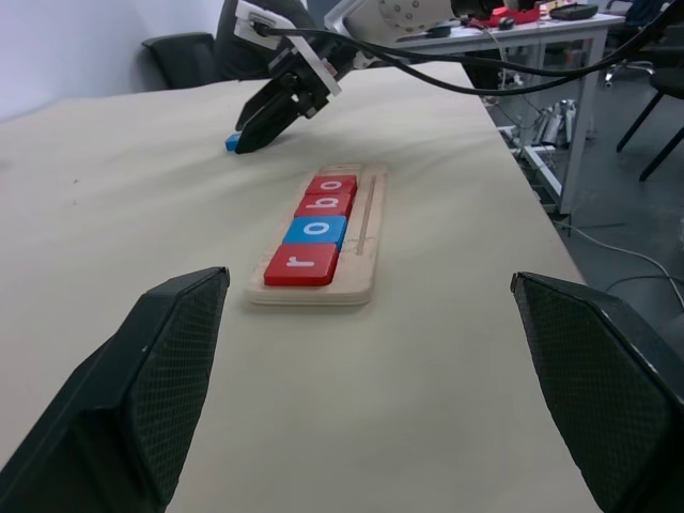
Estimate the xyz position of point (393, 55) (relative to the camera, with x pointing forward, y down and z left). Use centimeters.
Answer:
(36.8, -17.9, -4.6)

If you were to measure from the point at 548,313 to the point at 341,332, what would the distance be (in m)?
0.111

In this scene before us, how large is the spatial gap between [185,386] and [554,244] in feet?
0.696

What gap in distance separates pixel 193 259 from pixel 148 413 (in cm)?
20.6

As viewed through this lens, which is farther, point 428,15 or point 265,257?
point 428,15

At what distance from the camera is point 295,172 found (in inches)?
14.11

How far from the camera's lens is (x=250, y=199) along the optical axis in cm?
32.4

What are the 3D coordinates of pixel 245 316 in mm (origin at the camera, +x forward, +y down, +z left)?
(203, 28, 46)

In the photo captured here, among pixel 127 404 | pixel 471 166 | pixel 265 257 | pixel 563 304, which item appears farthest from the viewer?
pixel 471 166

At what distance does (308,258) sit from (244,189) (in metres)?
0.148

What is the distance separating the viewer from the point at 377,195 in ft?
0.951

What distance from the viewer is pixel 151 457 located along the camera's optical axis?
6.3cm

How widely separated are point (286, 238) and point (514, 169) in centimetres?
18.9

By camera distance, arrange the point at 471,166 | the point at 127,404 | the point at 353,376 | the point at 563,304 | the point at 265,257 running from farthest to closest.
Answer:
the point at 471,166 → the point at 265,257 → the point at 353,376 → the point at 563,304 → the point at 127,404

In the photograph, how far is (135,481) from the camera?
62 millimetres

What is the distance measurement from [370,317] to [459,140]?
0.822 ft

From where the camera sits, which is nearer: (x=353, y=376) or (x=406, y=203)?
(x=353, y=376)

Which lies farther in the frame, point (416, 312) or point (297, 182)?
point (297, 182)

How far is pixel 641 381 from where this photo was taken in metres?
0.061

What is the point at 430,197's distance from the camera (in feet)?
0.960

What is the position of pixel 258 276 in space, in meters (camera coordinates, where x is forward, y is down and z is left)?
(0.221, 0.009, 0.043)

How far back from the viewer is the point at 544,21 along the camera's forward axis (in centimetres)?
102.8

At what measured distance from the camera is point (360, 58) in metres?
0.383
